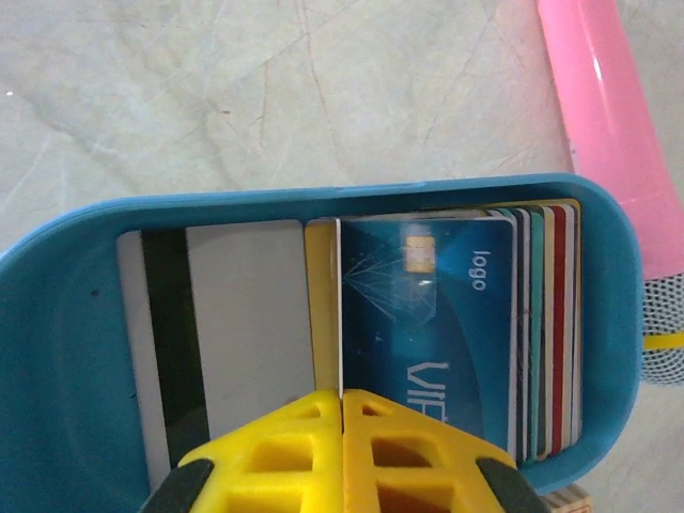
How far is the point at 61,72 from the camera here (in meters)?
0.119

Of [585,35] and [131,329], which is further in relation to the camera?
[585,35]

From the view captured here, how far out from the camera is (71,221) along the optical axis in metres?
0.094

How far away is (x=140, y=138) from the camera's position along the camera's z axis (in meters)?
0.127

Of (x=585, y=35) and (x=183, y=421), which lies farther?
(x=585, y=35)

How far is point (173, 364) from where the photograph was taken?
126 mm

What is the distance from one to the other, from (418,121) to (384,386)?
96mm

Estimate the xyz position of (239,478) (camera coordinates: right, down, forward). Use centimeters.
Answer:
(-1.4, 3.1, 5.9)

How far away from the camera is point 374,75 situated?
149 mm

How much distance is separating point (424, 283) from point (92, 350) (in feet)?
0.326

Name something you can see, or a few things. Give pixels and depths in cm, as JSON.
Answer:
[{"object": "credit cards", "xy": [429, 321], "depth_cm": 12.3}, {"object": "blue tray", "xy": [64, 321], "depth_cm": 11.8}]

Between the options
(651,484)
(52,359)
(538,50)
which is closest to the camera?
(52,359)

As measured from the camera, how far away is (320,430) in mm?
73

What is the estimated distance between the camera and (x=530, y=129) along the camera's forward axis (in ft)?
0.570

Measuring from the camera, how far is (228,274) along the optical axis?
0.131m

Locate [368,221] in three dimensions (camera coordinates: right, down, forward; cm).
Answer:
(0.9, -1.1, 12.2)

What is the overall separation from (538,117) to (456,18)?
0.173 ft

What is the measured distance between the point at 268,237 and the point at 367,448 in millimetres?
82
